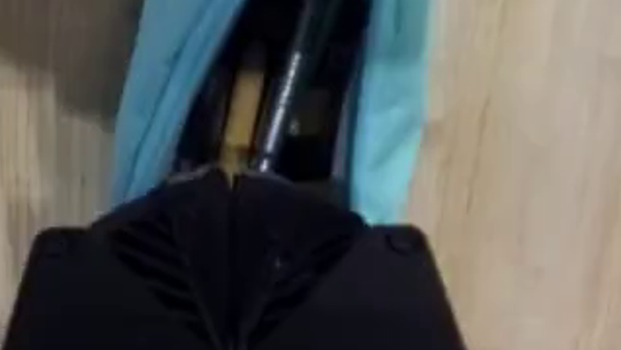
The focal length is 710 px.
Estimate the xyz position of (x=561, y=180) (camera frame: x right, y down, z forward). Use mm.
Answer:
(113, 2, 341)

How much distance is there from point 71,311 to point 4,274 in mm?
161

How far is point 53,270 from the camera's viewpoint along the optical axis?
0.138 m

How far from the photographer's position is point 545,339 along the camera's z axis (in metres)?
0.366

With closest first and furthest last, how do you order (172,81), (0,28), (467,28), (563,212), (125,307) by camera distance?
1. (125,307)
2. (172,81)
3. (0,28)
4. (467,28)
5. (563,212)

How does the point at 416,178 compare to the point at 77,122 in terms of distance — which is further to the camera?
the point at 416,178

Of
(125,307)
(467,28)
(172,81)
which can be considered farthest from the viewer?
(467,28)

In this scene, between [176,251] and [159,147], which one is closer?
[176,251]

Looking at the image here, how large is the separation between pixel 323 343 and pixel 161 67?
0.341 feet

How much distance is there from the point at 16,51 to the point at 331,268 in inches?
6.40

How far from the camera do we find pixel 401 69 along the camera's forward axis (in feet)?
0.703

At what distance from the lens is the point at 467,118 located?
1.035ft

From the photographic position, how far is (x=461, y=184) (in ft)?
1.065

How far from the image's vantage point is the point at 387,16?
20.7 centimetres

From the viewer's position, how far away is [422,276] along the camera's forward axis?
5.64 inches

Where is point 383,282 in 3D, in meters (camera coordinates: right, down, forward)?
(0.014, 0.020, 0.141)

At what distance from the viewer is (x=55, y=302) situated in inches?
5.09

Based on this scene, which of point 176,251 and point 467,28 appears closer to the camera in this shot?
point 176,251

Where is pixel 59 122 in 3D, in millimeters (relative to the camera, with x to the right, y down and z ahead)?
(-94, -20, 258)

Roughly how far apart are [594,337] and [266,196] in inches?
10.58

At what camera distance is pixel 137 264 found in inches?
5.64

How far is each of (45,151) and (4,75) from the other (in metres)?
0.032

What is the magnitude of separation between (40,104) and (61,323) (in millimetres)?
150
